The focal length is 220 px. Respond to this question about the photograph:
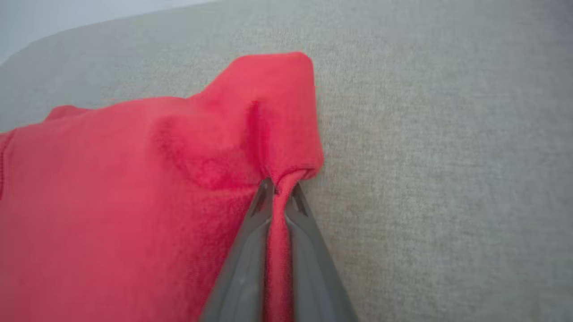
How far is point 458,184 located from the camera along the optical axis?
4.09 inches

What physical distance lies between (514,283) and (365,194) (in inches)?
2.68

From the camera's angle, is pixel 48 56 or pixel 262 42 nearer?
pixel 262 42

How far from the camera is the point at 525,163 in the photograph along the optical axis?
0.335 feet

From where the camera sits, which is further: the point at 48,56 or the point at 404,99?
the point at 48,56

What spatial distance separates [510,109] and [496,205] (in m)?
0.062

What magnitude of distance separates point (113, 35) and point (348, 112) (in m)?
0.341

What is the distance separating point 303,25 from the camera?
0.647ft

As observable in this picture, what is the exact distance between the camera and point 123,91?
0.197 m

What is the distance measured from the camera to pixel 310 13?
20.8 centimetres

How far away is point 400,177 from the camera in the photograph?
0.110m

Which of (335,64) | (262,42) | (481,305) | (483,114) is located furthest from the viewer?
(262,42)

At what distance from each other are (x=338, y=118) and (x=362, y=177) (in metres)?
0.043

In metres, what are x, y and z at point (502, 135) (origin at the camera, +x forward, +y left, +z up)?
(0.111, -0.114, 0.022)

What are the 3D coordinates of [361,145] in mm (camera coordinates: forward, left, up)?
(123, -43, 18)

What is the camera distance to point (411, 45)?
15.5 cm

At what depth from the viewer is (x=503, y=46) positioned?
0.141m
